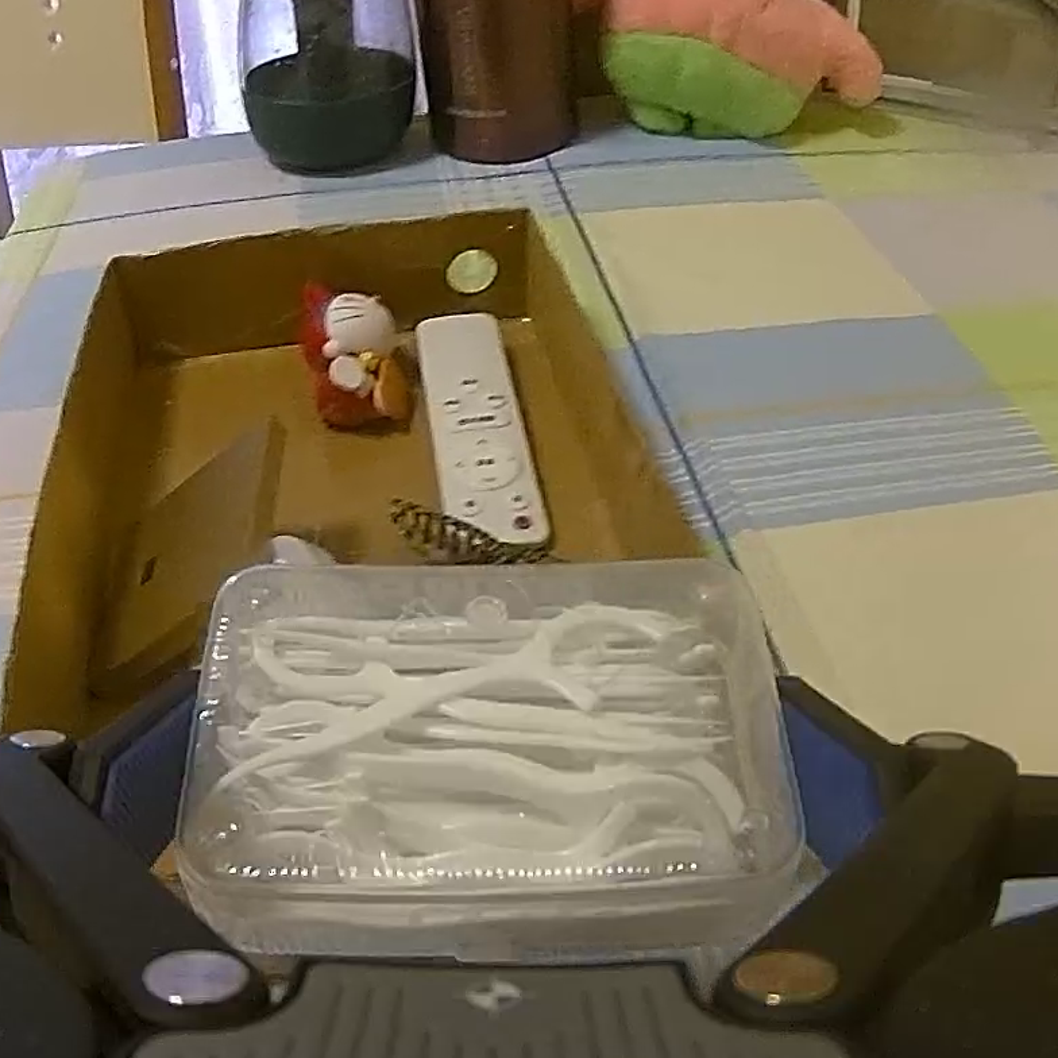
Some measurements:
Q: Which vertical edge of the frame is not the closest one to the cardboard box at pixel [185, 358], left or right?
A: right
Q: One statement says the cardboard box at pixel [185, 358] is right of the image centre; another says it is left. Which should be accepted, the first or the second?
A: the second
